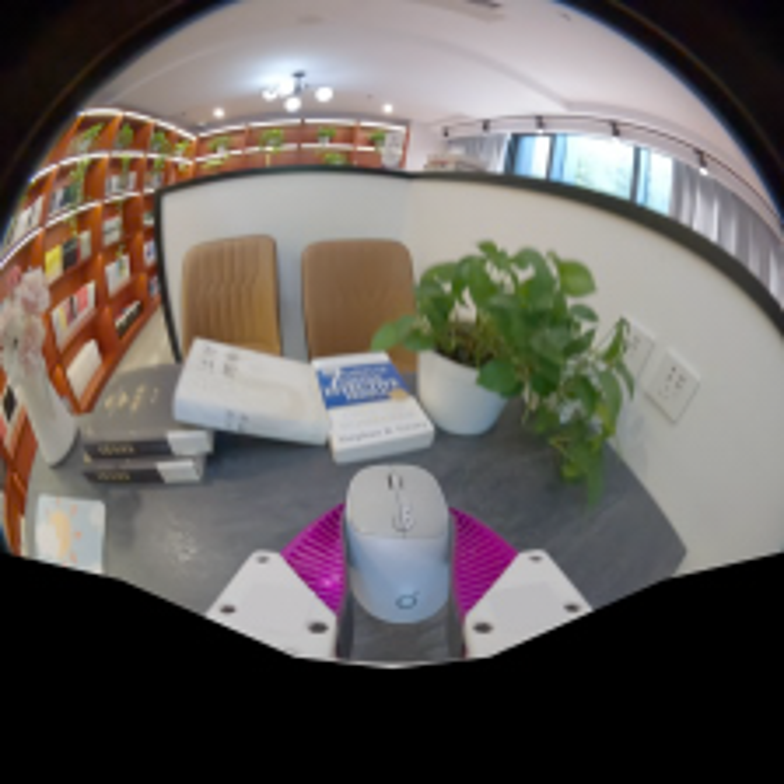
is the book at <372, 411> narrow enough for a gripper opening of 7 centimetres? No
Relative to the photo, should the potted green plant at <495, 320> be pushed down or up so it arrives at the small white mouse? Down
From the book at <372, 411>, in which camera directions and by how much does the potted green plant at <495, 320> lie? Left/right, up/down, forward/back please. Right by 13.1 centimetres / up by 10.0 centimetres / back by 15.0 centimetres
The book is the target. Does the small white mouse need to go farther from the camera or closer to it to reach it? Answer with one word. Farther
